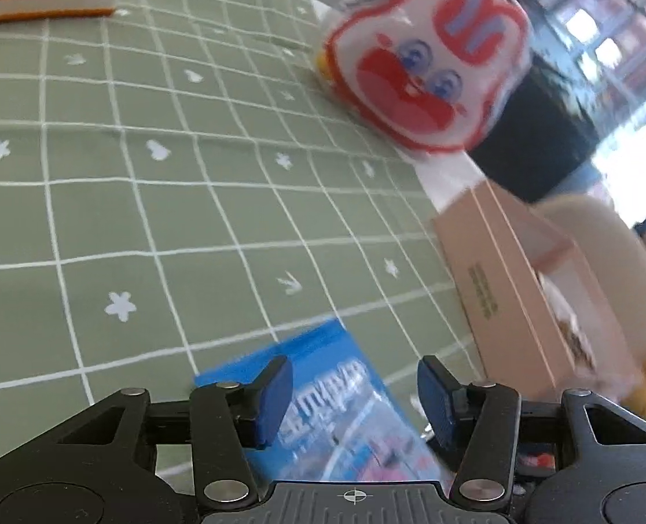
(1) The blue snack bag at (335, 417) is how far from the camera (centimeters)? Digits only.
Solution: 18.7
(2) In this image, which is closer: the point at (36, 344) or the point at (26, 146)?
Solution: point at (36, 344)
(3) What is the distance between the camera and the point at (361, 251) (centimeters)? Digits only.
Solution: 30.6
